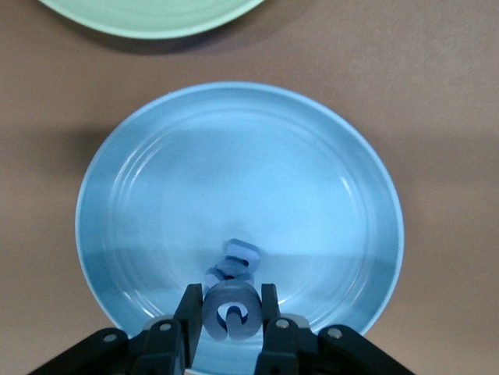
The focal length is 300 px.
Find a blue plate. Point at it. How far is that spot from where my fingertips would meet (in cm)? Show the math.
Where the fingertips would meet: pixel (231, 298), depth ~ 16.4 cm
Blue plate: pixel (215, 163), depth ~ 18.7 cm
Ahead = object depth - fingertip depth = 18.7 - 16.4 = 2.3 cm
Right of the fingertips ~ -1.1 cm
Down from the fingertips ~ -7.5 cm
Straight-line distance = sqrt(ahead**2 + right**2 + down**2) = sqrt(2.3**2 + (-1.1)**2 + (-7.5)**2) = 7.9 cm
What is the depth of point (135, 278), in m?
0.207
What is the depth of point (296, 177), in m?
0.187
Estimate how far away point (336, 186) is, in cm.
18.5
